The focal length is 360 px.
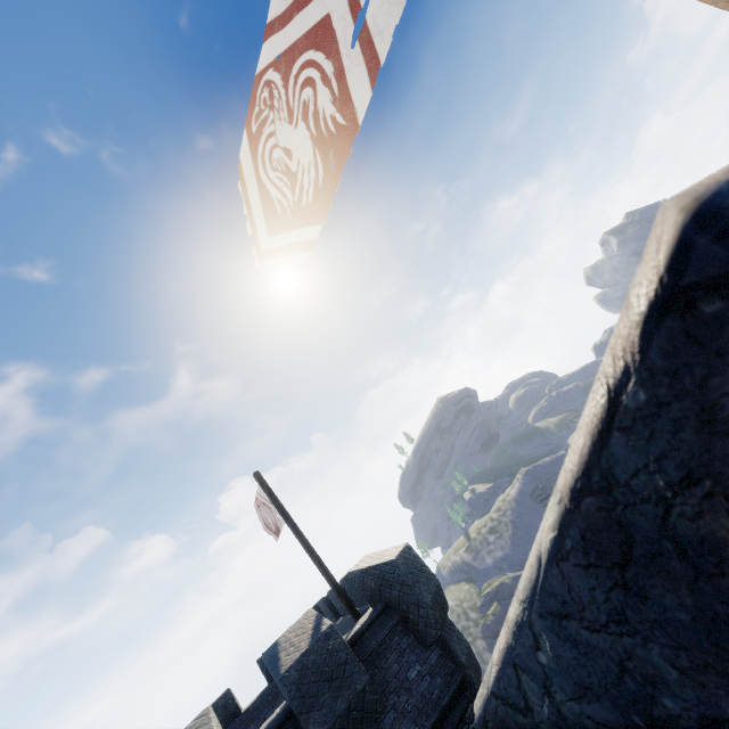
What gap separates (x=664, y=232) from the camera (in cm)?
30

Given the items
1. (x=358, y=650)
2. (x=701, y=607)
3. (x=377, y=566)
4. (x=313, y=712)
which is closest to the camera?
(x=701, y=607)

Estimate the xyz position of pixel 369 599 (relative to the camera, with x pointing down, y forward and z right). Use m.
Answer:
(5.62, 8.70, 0.12)

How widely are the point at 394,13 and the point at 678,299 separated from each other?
3075mm

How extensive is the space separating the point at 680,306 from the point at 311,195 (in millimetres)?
3388

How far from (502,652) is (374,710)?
878 centimetres

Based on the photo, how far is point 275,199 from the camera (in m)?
3.59

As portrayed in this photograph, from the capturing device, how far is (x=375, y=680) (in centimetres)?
759

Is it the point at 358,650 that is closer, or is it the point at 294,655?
the point at 294,655

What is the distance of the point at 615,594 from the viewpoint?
1.46ft

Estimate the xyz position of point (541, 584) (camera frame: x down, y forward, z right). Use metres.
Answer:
(0.33, 0.54, 0.26)

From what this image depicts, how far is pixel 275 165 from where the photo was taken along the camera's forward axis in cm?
347

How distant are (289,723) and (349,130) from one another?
9.66 meters

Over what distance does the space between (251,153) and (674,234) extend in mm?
4151

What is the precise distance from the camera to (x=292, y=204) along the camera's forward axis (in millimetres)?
3445

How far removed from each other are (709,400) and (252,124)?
4231mm

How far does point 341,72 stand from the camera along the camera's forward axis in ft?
9.04

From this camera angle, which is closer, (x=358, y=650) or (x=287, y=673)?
(x=287, y=673)

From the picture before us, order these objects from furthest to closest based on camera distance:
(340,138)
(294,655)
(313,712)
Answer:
(294,655) → (313,712) → (340,138)

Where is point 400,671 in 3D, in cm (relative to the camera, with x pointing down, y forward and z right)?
(656, 779, 77)

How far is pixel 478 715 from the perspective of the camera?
932 mm

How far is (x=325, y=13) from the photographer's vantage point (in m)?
2.72

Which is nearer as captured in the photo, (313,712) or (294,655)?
(313,712)
